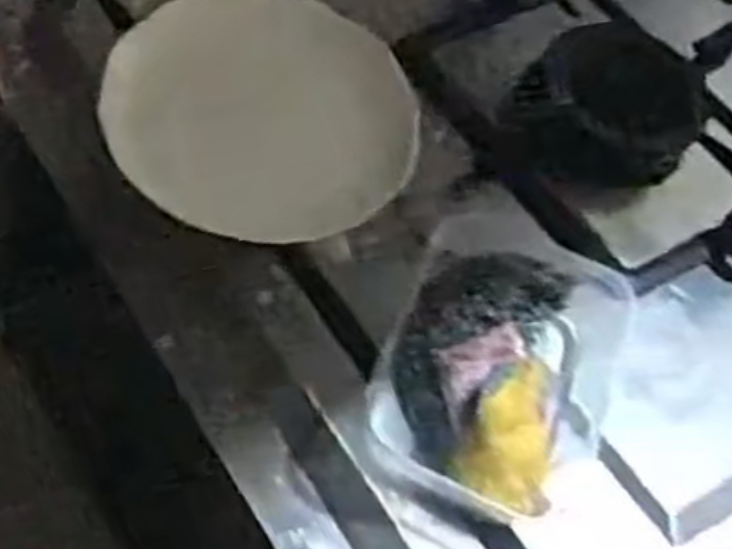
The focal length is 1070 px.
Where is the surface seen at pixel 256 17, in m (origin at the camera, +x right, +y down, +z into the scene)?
(-0.075, -0.177, 0.746)

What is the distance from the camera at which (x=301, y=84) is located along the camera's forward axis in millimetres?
736

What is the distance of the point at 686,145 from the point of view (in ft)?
2.55

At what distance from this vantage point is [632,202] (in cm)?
79.0

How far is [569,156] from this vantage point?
0.78 m

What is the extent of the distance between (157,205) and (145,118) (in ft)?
0.20

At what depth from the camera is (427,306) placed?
0.66 metres

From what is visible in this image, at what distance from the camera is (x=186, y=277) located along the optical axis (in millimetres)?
685

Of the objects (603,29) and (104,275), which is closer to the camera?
(104,275)

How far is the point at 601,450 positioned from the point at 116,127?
350 millimetres

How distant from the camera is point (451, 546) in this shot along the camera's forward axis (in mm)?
641

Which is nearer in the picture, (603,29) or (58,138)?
(58,138)

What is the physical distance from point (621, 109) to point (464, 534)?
1.008 feet

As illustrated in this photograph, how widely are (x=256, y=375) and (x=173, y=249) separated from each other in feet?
0.32

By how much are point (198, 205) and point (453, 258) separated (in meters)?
0.16

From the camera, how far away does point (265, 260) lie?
699mm

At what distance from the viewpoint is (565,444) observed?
27.26 inches

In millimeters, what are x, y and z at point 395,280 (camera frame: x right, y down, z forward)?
(14, 3, 683)

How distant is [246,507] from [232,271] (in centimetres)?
14.9

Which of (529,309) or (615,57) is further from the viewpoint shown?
(615,57)

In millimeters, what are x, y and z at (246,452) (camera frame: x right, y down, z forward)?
(-71, 106, 649)
